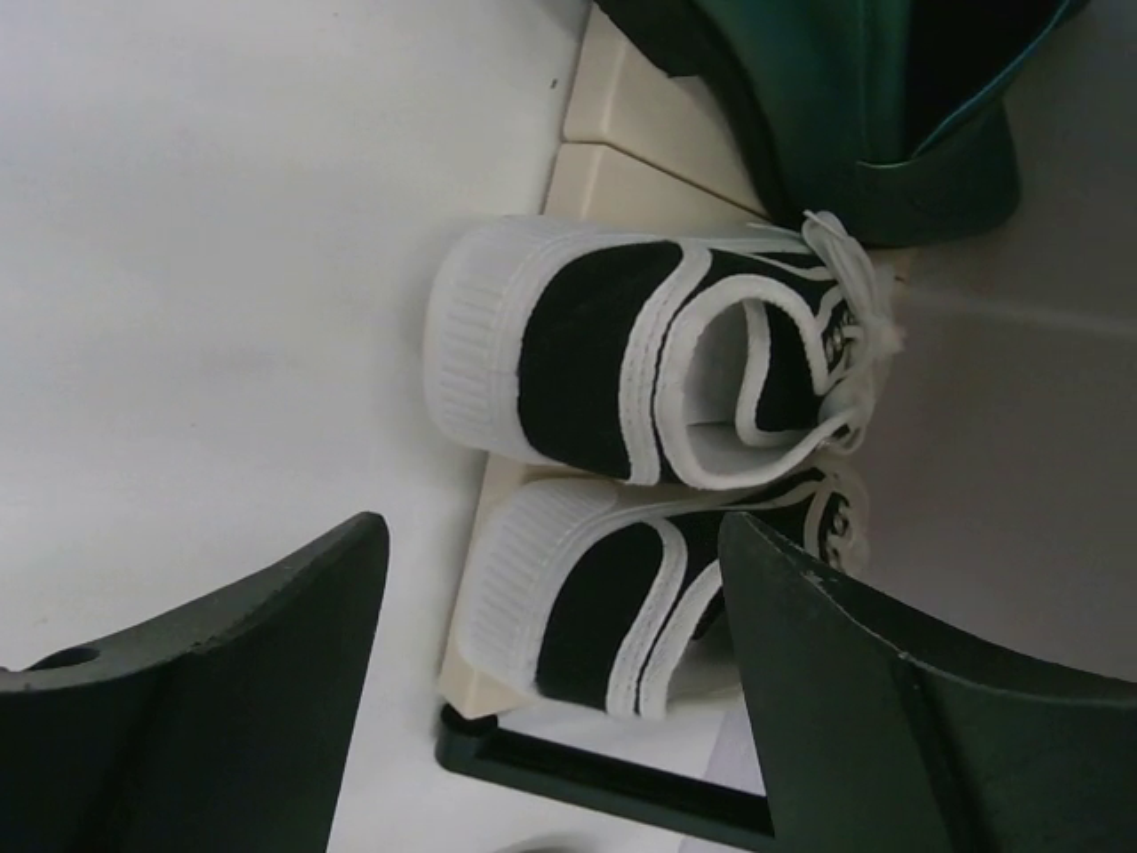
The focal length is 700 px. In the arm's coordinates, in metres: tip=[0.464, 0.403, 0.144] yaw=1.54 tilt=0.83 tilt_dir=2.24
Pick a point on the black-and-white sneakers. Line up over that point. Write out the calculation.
Black-and-white sneakers: pixel (622, 356)
Spot straight below the gripper: (328, 390)
Error right in the image ≈ 0.034 m
Error up in the image ≈ 0.028 m
Image right, in the arm's axes = (cos(yaw), sin(yaw)) = (cos(1.54), sin(1.54)) = (0.031, 1.000)
Image up, in the arm's axes = (-sin(yaw), cos(yaw)) = (-1.000, 0.031)
Move = error right × image right + error up × image up = 0.034 × (0.031, 1.000) + 0.028 × (-1.000, 0.031) = (-0.027, 0.035) m
Target = tip + move = (0.464, 0.403) + (-0.027, 0.035) = (0.437, 0.438) m
Length of the move = √((-0.027)² + 0.035²) = 0.044 m
Lined up before moving (within 0.02 m)? 0.044 ≥ 0.02, so no
